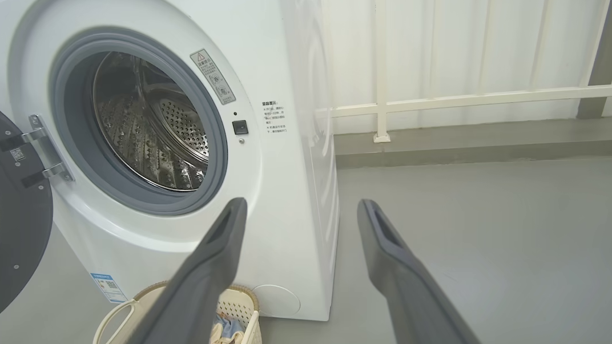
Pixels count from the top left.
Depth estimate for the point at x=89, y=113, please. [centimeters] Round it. Approx. 50cm.
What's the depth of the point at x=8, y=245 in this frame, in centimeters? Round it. Approx. 43cm.
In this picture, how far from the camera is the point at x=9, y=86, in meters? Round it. Approx. 0.42m.
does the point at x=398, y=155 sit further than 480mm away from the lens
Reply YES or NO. YES.
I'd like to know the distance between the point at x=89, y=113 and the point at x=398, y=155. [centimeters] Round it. Approx. 99cm.
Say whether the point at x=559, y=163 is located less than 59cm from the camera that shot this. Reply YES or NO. NO.
